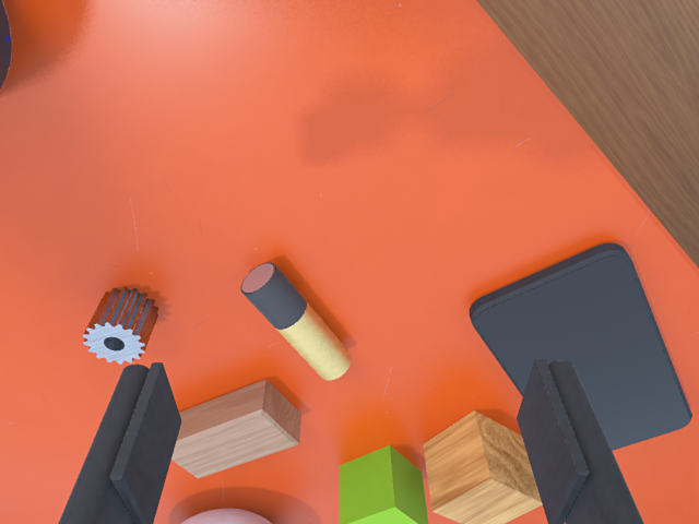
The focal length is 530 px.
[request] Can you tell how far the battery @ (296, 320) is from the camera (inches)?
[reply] 9.1 inches
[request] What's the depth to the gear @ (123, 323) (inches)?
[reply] 8.9 inches
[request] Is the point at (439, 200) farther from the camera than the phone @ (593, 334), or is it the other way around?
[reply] The phone @ (593, 334)
